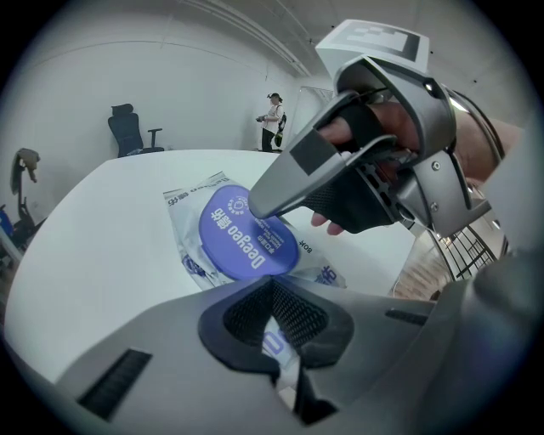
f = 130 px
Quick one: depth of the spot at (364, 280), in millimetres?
About 245 mm.
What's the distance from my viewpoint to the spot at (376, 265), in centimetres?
About 28.3 cm.
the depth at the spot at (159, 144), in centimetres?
About 152.8 cm.
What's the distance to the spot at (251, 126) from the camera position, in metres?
About 2.877 m.
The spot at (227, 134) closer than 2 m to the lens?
No.
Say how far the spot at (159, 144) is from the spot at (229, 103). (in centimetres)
About 158.8 cm.
